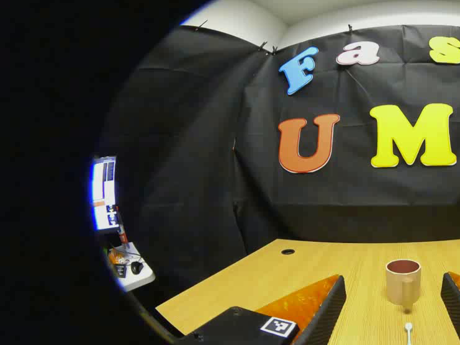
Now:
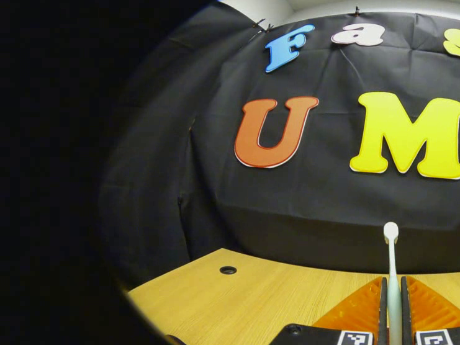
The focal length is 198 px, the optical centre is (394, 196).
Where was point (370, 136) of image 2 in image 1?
[383, 140]
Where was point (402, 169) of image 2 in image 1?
[409, 162]
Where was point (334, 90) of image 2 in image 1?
[349, 107]
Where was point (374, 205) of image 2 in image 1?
[392, 190]
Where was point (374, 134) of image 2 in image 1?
[385, 139]
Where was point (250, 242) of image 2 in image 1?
[300, 230]
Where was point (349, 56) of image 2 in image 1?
[355, 75]
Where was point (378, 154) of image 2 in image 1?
[390, 153]
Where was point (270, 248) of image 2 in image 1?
[318, 231]
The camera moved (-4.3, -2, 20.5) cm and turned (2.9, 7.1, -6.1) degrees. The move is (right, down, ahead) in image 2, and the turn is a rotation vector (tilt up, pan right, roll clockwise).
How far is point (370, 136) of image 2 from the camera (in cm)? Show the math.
Match in image 1: (383, 140)
Lens distortion: too large to triangulate
Estimated depth ≈ 55.1 cm
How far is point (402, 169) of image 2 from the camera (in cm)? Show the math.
Match in image 1: (409, 162)
Lens distortion: too large to triangulate
Estimated depth ≈ 55.4 cm
